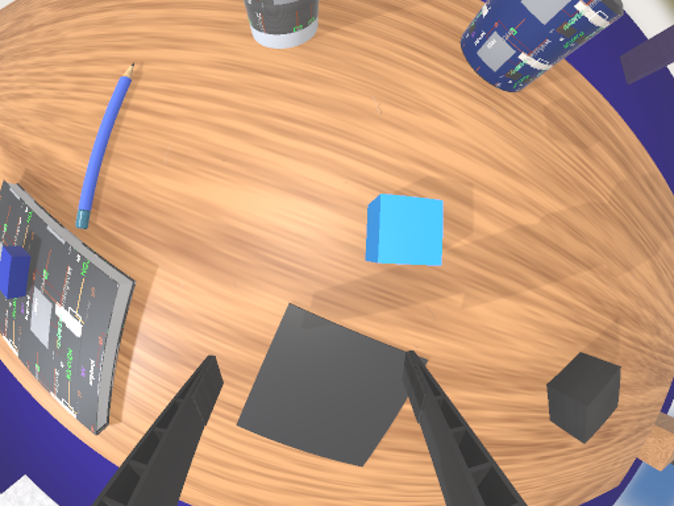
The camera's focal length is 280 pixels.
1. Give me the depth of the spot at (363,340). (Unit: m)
0.154 meters.
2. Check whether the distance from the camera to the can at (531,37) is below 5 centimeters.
Nope.
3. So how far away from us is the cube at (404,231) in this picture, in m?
0.126 meters.
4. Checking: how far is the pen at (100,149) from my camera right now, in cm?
13.4 centimeters.
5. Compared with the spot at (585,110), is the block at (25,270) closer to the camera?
Yep.
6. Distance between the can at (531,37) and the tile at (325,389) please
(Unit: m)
0.248 meters.
